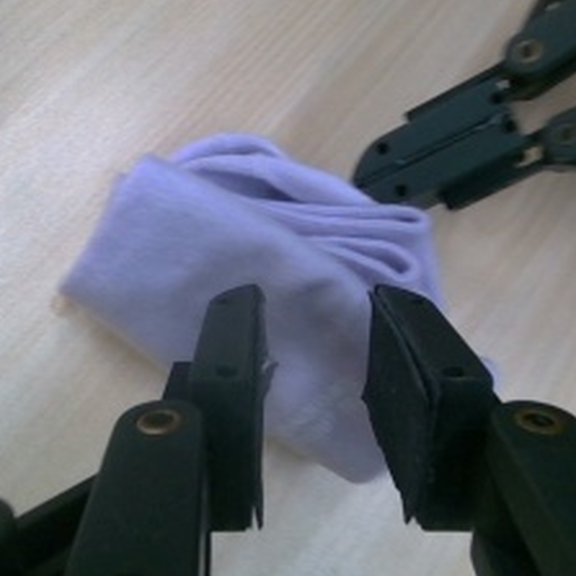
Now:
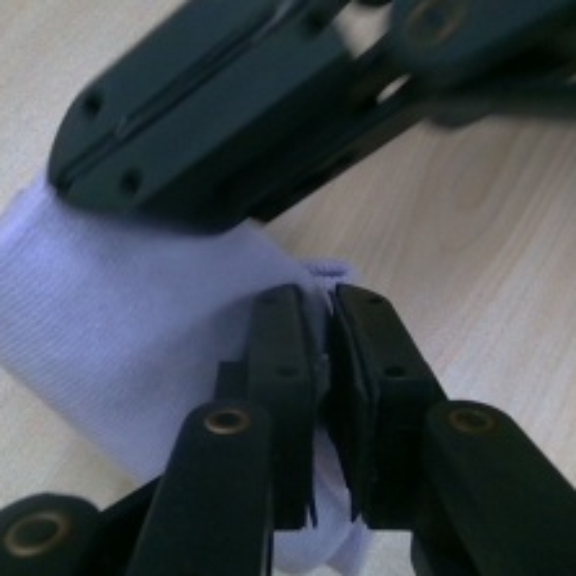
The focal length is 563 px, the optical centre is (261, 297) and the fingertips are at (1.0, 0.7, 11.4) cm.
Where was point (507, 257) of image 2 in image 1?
[531, 242]
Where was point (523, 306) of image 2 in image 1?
[540, 285]
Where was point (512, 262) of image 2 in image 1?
[535, 247]
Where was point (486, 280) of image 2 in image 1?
[513, 259]
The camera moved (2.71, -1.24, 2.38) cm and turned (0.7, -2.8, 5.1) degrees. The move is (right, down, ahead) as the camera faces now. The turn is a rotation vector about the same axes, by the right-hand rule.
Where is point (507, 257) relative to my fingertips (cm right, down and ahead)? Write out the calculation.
Match in image 1: (531, 242)
Lens distortion: small
Without the rotation = (531, 242) rotated by (-0.7, 2.8, -5.1) degrees = (559, 222)
Parallax in x = 559 - 507 = 52 px
Pixels from centre = 559 - 261 = 298 px
Depth = (focal length * move right - pixels from centre * move ahead) / parallax = (563 * 2.71 - 298 * 2.38) / 52 = (1525.73 - 709.24) / 52 = 816.49 / 52 = 15.7 cm
Right of the camera = (x - centre x) * depth / focal length = (507 - 261) * 15.7 / 563 = 6.9 cm
Down from the camera = (y - centre y) * depth / focal length = (257 - 297) * 15.7 / 563 = -1.1 cm
From the fingertips = (right, down, depth) - fingertips = (6.9, -1.1, 15.7) - (1.0, 0.7, 11.4) = (5.9, -1.8, 4.3) cm
Would the fingertips close on that exact spot? no
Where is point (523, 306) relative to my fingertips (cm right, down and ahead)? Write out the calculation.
Match in image 1: (540, 285)
Lens distortion: small
Without the rotation = (540, 285) rotated by (-0.7, 2.8, -5.1) degrees = (573, 265)
Parallax in x = 573 - 523 = 50 px
Pixels from centre = 573 - 261 = 312 px
Depth = (focal length * move right - pixels from centre * move ahead) / parallax = (563 * 2.71 - 312 * 2.38) / 50 = (1525.73 - 742.56) / 50 = 783.17 / 50 = 15.7 cm
Right of the camera = (x - centre x) * depth / focal length = (523 - 261) * 15.7 / 563 = 7.3 cm
Down from the camera = (y - centre y) * depth / focal length = (306 - 297) * 15.7 / 563 = 0.3 cm
From the fingertips = (right, down, depth) - fingertips = (7.3, 0.3, 15.7) - (1.0, 0.7, 11.4) = (6.3, -0.4, 4.3) cm
Would the fingertips close on that exact spot? no
